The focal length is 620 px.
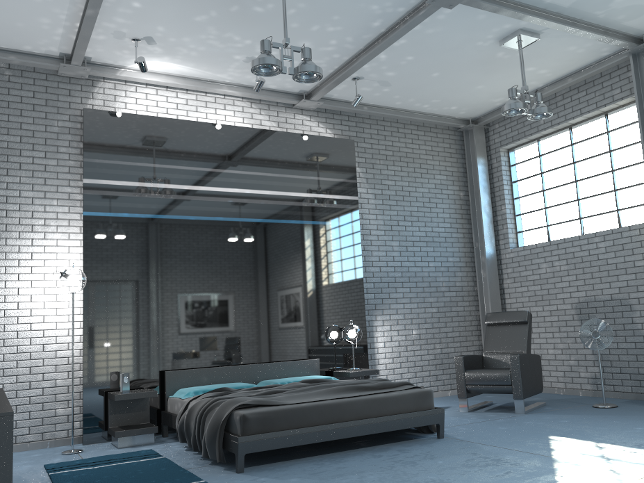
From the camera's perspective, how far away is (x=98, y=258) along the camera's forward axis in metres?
6.49

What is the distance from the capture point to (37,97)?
21.6 ft

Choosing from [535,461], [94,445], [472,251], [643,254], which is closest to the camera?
[535,461]

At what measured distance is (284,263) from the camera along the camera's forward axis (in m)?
7.49

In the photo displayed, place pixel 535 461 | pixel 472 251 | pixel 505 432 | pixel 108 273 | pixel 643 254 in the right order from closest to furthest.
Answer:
pixel 535 461 → pixel 505 432 → pixel 108 273 → pixel 643 254 → pixel 472 251

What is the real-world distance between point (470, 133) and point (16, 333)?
21.8 feet

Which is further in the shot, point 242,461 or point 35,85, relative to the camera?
point 35,85

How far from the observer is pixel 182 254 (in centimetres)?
691

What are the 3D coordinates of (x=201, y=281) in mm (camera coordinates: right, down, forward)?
(-1355, 454, 6972)

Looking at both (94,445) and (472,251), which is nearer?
(94,445)

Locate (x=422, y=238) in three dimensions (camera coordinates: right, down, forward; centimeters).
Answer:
(143, -4, 874)

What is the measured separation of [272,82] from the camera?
7474 mm

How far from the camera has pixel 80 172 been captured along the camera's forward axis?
263 inches

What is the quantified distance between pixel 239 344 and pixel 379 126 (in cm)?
369

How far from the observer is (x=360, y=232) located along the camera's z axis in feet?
26.5

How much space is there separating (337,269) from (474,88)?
2.96 meters

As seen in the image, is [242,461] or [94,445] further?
[94,445]

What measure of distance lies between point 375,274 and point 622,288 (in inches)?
119

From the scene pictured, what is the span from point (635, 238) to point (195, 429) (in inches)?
210

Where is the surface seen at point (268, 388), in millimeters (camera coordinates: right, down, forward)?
(-506, 1395, 5846)

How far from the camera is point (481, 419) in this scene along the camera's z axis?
20.7 feet

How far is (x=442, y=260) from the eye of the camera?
29.0ft

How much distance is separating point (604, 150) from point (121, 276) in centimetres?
599
